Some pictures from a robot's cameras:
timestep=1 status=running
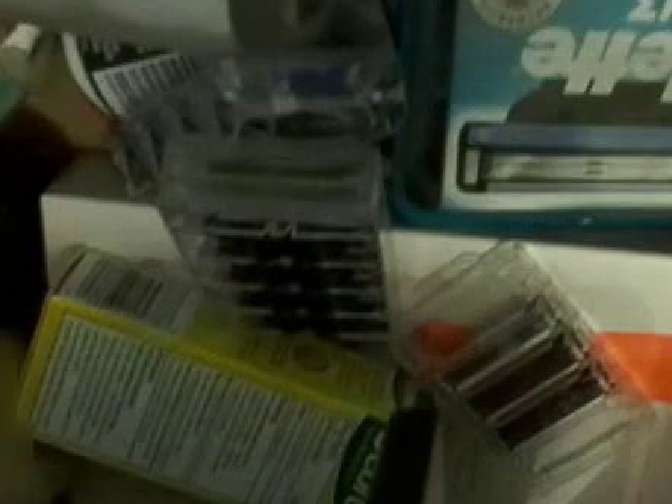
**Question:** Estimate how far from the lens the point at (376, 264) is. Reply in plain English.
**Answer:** The z-distance from the camera to the point at (376, 264) is 27.3 cm.

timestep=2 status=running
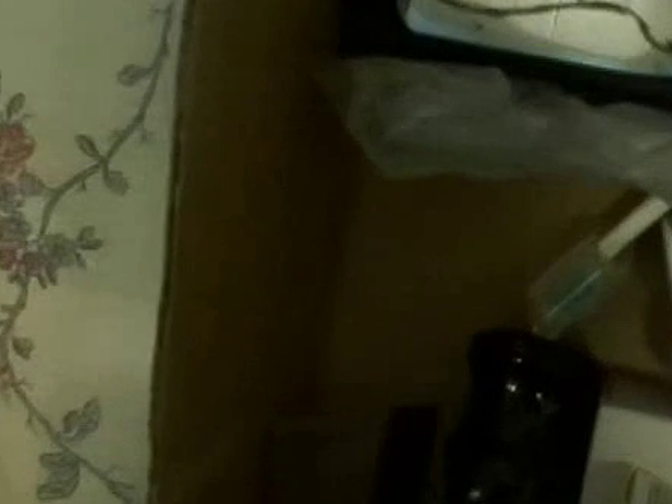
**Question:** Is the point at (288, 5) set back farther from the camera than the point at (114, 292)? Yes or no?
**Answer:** no

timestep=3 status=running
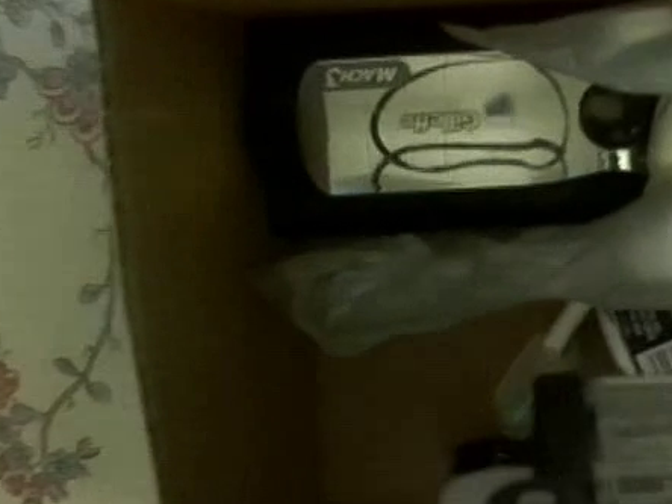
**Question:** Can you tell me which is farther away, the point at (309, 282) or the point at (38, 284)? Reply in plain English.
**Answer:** As for the point at (309, 282) and the point at (38, 284), the farther away is the point at (38, 284).

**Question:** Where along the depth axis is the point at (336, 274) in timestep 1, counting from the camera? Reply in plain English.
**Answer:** The point at (336, 274) in timestep 1 lies at roughly 27.8 cm from the camera.

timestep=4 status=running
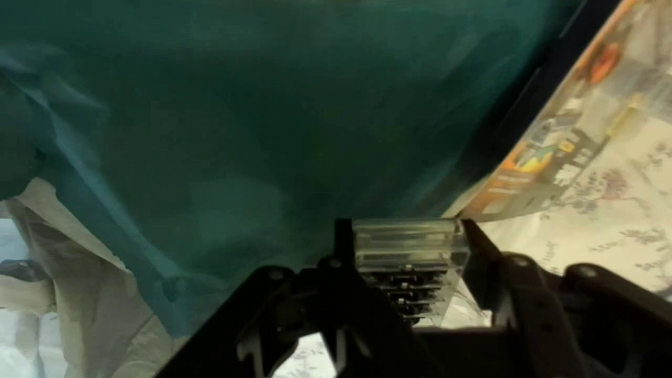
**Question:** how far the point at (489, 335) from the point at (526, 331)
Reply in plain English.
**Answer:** The point at (489, 335) and the point at (526, 331) sit about 1.1 cm from each other.

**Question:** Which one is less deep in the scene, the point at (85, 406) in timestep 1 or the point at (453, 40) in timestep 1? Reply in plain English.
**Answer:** Comparing the point at (85, 406) in timestep 1 with the point at (453, 40) in timestep 1, the nearer to the camera is the point at (453, 40) in timestep 1.

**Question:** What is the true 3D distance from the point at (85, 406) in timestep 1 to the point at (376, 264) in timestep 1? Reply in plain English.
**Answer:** The Euclidean distance from the point at (85, 406) in timestep 1 to the point at (376, 264) in timestep 1 measures 9.2 cm.

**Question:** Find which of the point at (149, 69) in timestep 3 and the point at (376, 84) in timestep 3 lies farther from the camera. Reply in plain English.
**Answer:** As for the point at (149, 69) in timestep 3 and the point at (376, 84) in timestep 3, the farther away is the point at (376, 84) in timestep 3.

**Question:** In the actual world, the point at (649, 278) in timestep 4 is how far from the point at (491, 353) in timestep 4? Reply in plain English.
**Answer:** Straight-line distance, the point at (649, 278) in timestep 4 to the point at (491, 353) in timestep 4: 60.8 cm.

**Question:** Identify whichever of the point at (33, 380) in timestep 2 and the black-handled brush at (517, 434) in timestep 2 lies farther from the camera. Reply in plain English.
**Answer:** From the camera's viewpoint, the farther of the point at (33, 380) in timestep 2 and the black-handled brush at (517, 434) in timestep 2 is the point at (33, 380) in timestep 2.

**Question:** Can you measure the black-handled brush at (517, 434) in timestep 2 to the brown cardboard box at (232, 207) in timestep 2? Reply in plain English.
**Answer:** Straight-line distance, the black-handled brush at (517, 434) in timestep 2 to the brown cardboard box at (232, 207) in timestep 2: 9.1 cm.

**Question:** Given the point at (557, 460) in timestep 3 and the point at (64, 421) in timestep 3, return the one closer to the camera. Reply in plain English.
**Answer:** Comparing how far the point at (557, 460) in timestep 3 and the point at (64, 421) in timestep 3 are from the camera, the nearer is the point at (557, 460) in timestep 3.

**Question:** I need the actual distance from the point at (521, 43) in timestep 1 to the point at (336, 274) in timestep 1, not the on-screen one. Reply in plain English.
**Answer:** As the crow flies, the point at (521, 43) in timestep 1 to the point at (336, 274) in timestep 1 is 7.4 cm.

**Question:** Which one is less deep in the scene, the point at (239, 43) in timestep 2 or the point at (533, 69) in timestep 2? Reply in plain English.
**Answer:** Out of the point at (239, 43) in timestep 2 and the point at (533, 69) in timestep 2, closest to the camera is the point at (239, 43) in timestep 2.

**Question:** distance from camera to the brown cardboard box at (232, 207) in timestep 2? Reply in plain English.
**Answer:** The z-distance from the camera to the brown cardboard box at (232, 207) in timestep 2 is 24.0 cm.

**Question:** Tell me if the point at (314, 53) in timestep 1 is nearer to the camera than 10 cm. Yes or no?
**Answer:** no

